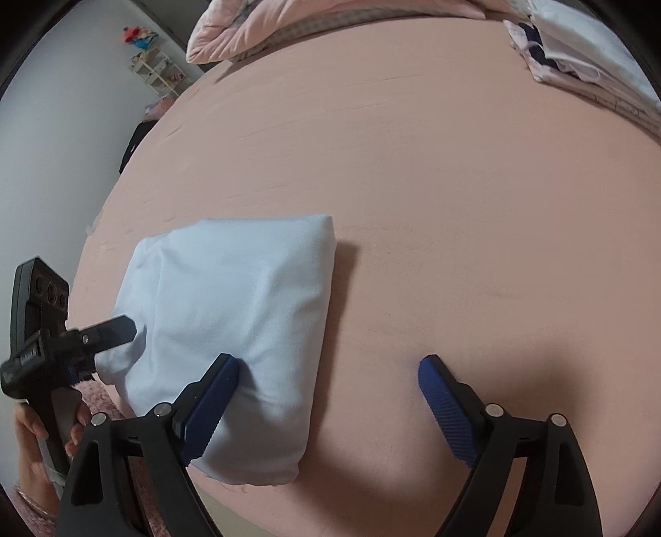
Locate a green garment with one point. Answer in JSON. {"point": null}
How far does the spot at x=274, y=188 lie from the point of view of this shot? Give it in millimeters. Answer in JSON. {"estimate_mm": 223}
Point to a pink bed sheet, then give the depth in millimeters. Answer in JSON. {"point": [454, 206], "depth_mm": 149}
Need the closer of the spot at x=165, y=211 and the folded pale blue garment at x=223, y=330 to the camera. Answer in JSON. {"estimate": "folded pale blue garment at x=223, y=330"}
Give me the range from the camera to the spot at x=419, y=319. Give it in millimeters. Answer in JSON. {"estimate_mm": 135}
